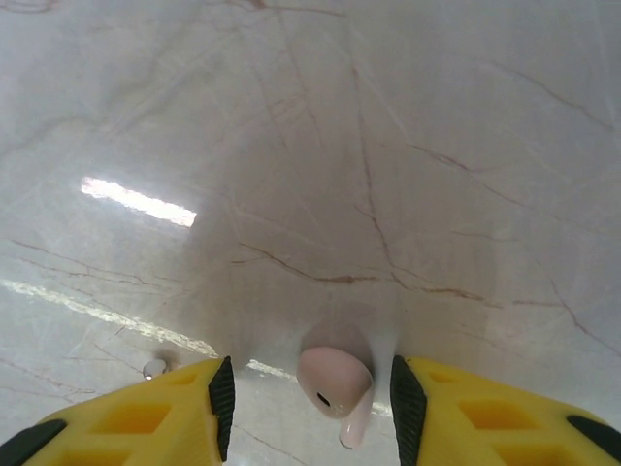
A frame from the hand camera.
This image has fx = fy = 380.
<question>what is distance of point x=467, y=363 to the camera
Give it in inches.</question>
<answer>3.5</answer>
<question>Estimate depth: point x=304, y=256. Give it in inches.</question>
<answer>3.2</answer>
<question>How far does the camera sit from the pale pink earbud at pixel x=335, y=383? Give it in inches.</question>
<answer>3.4</answer>
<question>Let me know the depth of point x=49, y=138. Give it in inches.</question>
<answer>2.9</answer>
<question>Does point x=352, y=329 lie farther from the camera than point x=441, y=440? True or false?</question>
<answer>True.</answer>
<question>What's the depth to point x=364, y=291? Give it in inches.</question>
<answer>3.3</answer>
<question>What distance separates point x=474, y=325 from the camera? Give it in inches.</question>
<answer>3.3</answer>
